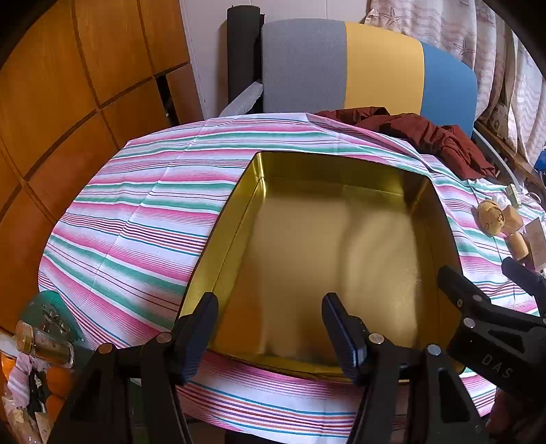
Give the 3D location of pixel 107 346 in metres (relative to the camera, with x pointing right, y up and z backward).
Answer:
(-0.070, -0.050, -0.057)

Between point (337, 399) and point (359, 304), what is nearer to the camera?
point (337, 399)

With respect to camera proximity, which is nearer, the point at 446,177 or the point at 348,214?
the point at 348,214

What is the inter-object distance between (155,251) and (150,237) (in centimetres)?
3.1

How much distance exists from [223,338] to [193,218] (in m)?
0.180

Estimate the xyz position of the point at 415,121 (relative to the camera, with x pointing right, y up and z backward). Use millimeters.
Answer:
(351, 256, -394)

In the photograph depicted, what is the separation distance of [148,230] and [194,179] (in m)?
0.124

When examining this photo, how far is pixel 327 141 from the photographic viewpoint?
1.278 feet

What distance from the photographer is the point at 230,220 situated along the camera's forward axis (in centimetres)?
25.1

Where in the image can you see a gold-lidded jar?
[44, 347]

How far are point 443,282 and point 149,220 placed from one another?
37.9cm

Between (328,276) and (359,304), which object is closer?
(359,304)

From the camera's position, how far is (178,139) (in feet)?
1.577

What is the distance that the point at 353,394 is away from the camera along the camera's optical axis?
13.7 centimetres

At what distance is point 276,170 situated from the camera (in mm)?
325

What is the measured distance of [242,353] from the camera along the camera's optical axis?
17.6 cm

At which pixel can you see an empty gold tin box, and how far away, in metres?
(343, 247), 0.247 metres

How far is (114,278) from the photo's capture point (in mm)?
234

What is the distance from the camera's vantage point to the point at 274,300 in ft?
0.694
